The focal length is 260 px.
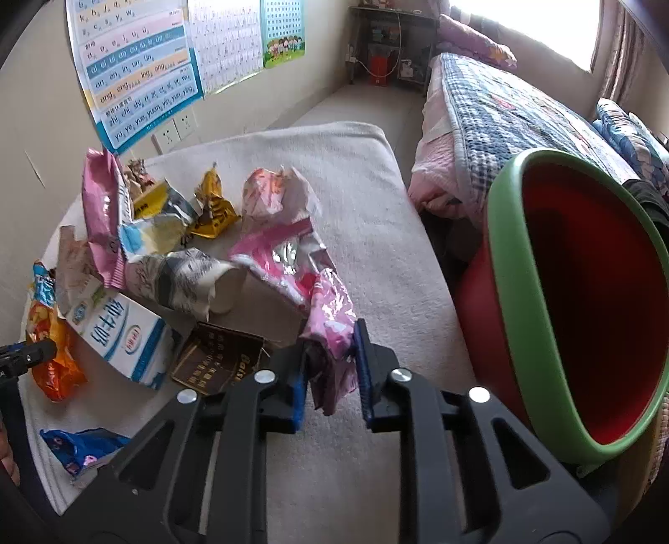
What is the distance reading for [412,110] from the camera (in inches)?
58.41

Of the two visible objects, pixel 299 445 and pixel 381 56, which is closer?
pixel 299 445

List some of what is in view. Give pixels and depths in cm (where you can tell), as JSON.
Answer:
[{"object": "brown chocolate box", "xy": [217, 360], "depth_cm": 14.9}, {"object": "pink foil wrapper", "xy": [330, 322], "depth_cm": 10.8}, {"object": "blue wrapper", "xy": [79, 450]}, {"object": "crushed paper cup", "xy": [196, 280], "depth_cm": 15.0}]

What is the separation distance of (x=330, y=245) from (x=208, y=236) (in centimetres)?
10.9

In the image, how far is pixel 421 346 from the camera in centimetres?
17.0

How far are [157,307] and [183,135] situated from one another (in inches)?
29.46

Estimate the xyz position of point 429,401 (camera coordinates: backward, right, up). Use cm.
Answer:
(-6.4, 2.8, -4.1)

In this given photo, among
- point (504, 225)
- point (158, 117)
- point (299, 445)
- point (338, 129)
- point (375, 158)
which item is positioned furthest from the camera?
point (158, 117)

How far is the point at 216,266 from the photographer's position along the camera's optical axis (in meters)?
0.15

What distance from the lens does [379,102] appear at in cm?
152.9

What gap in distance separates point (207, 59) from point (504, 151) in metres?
0.90

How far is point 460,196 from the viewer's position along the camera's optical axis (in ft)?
0.78

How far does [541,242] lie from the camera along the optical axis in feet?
0.75

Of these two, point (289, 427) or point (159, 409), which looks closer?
point (289, 427)

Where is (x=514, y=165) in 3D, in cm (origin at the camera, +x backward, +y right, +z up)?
(-13.0, 12.0, 6.4)

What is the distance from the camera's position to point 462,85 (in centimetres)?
46.5

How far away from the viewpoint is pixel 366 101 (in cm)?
152.4
